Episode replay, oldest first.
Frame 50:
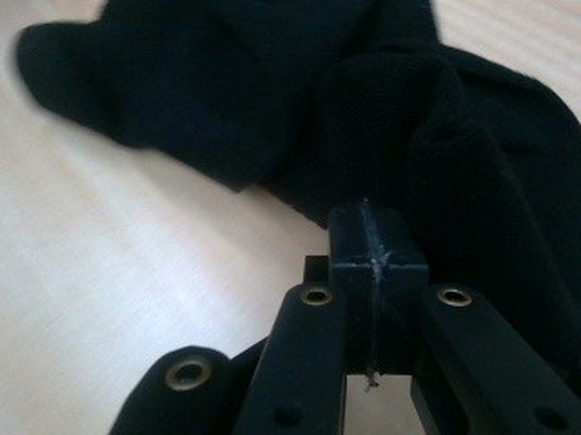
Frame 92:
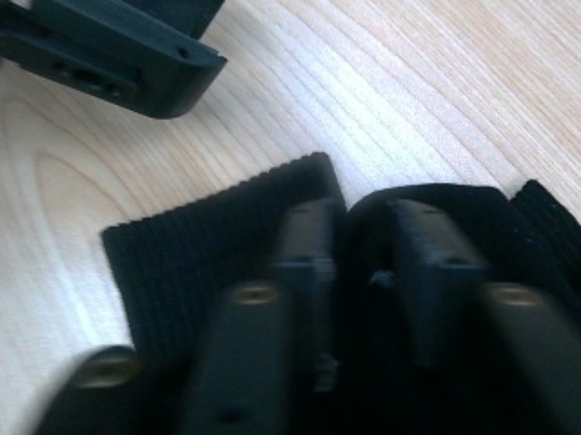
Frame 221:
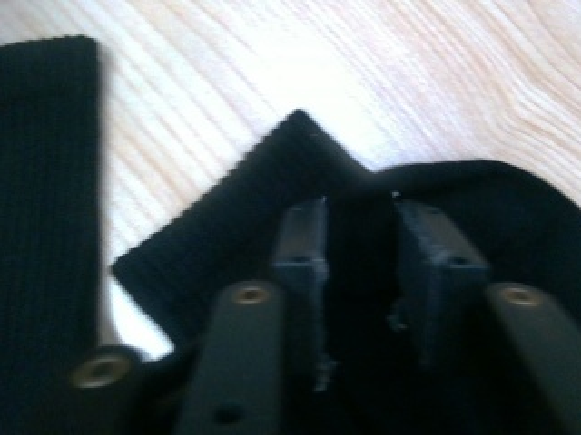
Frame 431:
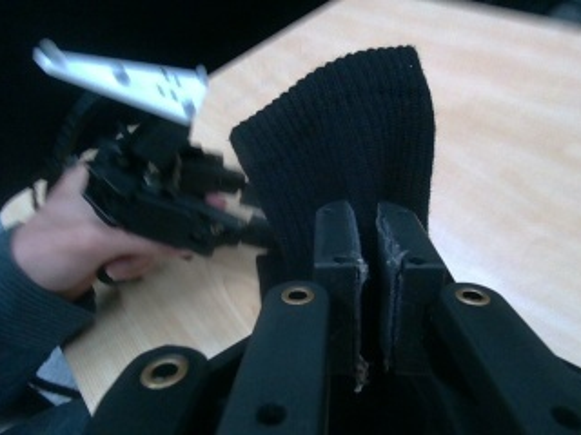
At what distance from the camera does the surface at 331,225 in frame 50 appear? Around 3.6 in
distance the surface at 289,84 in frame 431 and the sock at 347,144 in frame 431 Around 16.7 in
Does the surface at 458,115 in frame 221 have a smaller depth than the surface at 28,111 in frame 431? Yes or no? Yes
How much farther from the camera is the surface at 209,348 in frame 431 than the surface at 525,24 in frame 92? 5.6 in
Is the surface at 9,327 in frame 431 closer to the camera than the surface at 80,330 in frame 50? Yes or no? No
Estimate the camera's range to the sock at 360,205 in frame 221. Around 3.9 in
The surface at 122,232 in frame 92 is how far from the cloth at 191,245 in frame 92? Around 1.4 in
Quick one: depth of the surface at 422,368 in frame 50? Around 2.9 in
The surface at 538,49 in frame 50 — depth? Around 5.3 in
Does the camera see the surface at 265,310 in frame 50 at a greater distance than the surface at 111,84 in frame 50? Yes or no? No
